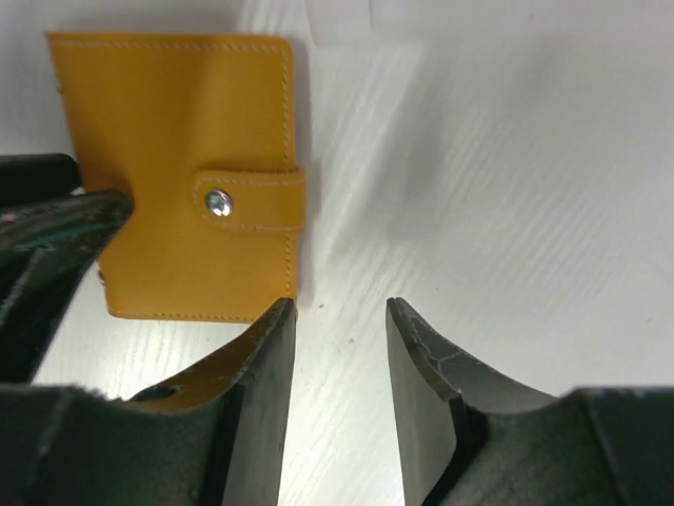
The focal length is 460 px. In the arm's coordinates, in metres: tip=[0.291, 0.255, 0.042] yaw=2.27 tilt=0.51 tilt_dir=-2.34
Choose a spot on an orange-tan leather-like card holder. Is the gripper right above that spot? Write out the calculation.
Orange-tan leather-like card holder: pixel (180, 99)
Going straight down, the gripper lands at: (344, 266)
Offset right in the image ≈ -0.054 m
Offset up in the image ≈ 0.063 m
Image right, in the arm's axes = (cos(yaw), sin(yaw)) = (cos(2.27), sin(2.27)) = (-0.644, 0.765)
Image up, in the arm's axes = (-sin(yaw), cos(yaw)) = (-0.765, -0.644)
Move = offset right * image right + offset up * image up = -0.054 * (-0.644, 0.765) + 0.063 * (-0.765, -0.644) = (-0.013, -0.082) m
Goal = tip + move = (0.291, 0.255) + (-0.013, -0.082) = (0.278, 0.173) m
Length of the move = sqrt((-0.013)^2 + (-0.082)^2) = 0.083 m
Lined up (within 0.02 m)? 0.083 >= 0.02, so no
